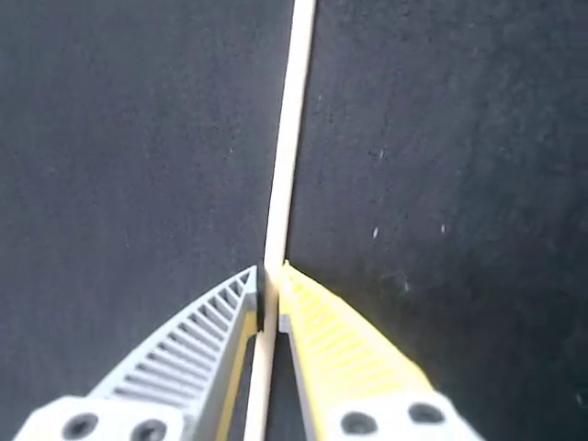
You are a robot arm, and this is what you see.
Query: How far apart are point (211, 29) and the single wooden chopstick seen at (289, 138) in real space, point to point?
Result: 1.8 in
Query: How far is the single wooden chopstick seen at (289, 138) from me, looking through this camera?
Result: 5.4 in
Query: Range to point (155, 363)?
Result: 3.5 in
Query: Distance of point (525, 56) relative to point (428, 209)?
Result: 2.0 in
Query: Point (92, 173) is further than point (525, 56) by how much?
Result: 1.5 in
Query: As seen in the photo, which lies farther from the camera: point (62, 276) or point (439, 198)?
Result: point (62, 276)
Query: Compute the depth of point (211, 29) in camera coordinates.
Result: 5.6 in
